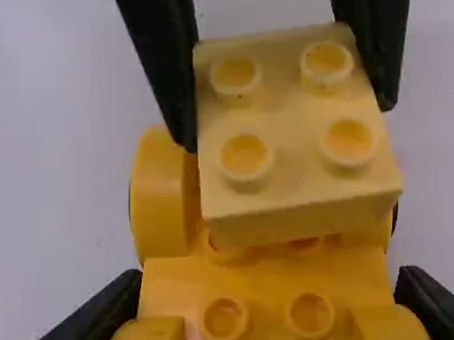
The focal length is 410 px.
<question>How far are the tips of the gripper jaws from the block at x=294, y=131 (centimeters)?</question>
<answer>approx 4.4cm</answer>
